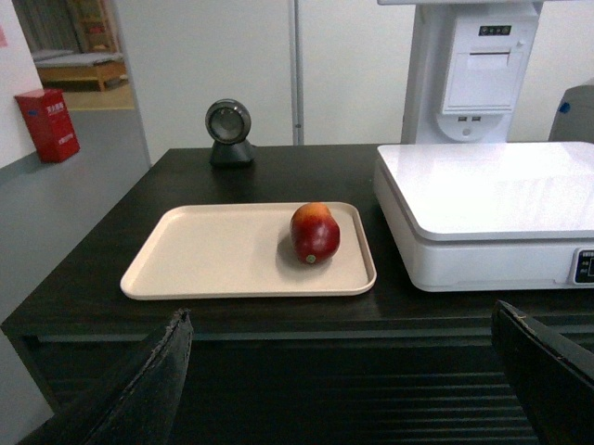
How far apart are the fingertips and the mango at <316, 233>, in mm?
355 mm.

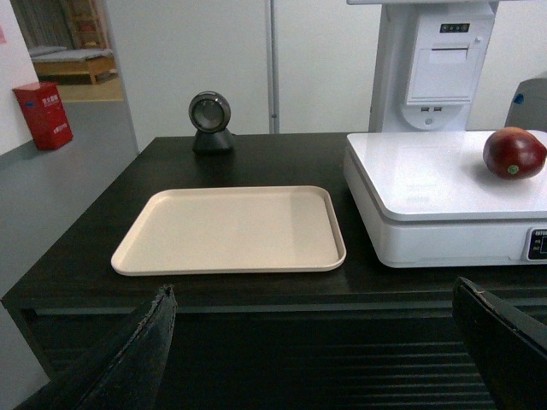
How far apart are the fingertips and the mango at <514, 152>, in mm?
424 mm.

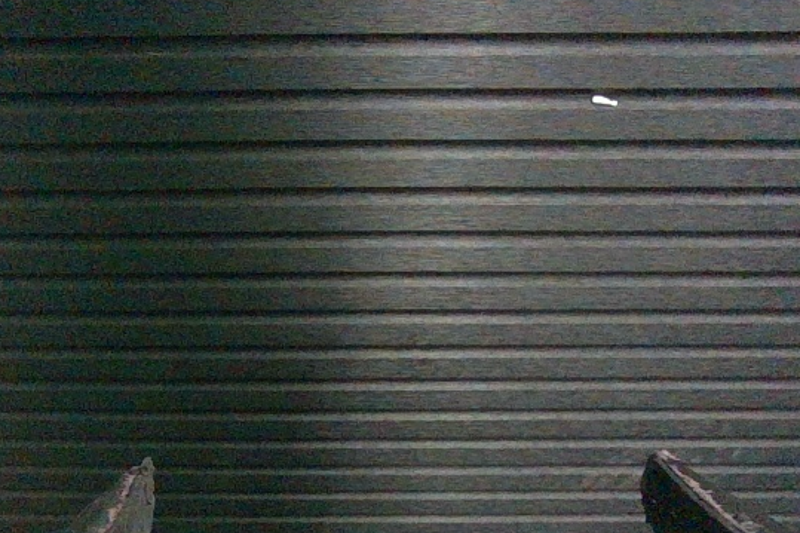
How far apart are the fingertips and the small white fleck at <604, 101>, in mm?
250 mm.

